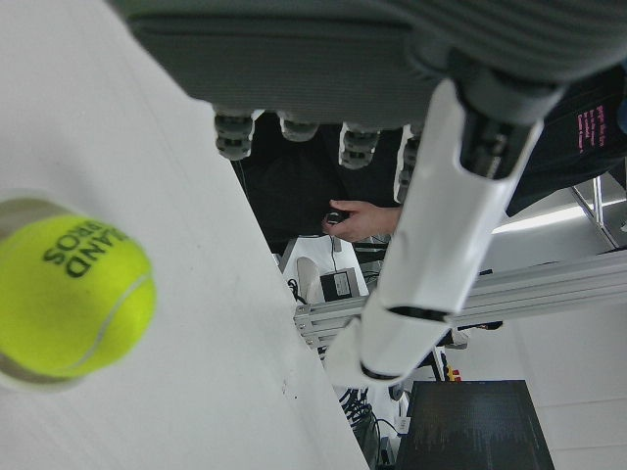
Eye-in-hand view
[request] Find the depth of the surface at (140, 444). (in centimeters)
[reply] 36.4
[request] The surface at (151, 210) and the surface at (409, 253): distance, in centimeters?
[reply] 39.2
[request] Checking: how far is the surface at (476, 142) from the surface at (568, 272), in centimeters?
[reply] 61.3
